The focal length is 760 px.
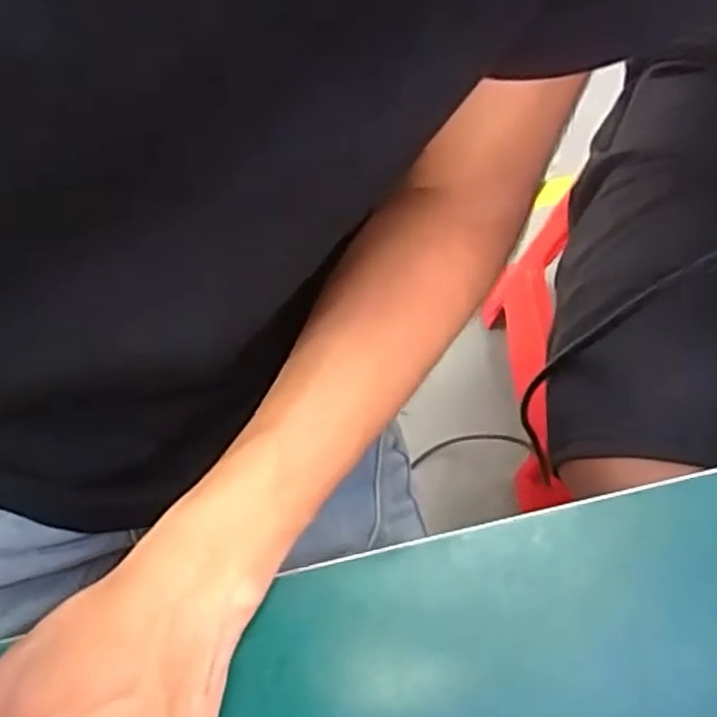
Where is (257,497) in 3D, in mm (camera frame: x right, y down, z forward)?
(-42, 58, 302)

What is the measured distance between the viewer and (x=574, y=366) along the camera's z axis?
491 mm

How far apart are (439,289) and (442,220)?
29mm

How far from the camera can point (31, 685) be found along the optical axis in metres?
0.26

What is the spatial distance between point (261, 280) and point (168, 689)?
0.553 feet

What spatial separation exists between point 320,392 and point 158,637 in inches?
4.76

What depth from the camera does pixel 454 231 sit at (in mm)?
351

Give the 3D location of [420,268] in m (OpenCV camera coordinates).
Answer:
(0.026, -0.037, 0.351)

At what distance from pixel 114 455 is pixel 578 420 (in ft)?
0.92

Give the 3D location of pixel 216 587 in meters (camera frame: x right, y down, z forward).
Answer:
(-0.057, 0.090, 0.283)

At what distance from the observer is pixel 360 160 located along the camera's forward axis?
0.29 m

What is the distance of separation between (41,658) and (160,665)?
4.5 centimetres

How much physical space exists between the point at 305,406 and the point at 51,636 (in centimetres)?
13.7

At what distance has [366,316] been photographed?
1.136 ft

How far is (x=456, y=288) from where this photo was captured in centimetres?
35.8

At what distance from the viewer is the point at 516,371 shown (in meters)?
1.07

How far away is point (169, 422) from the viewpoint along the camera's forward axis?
408 mm

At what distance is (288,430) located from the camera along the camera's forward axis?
0.32 m
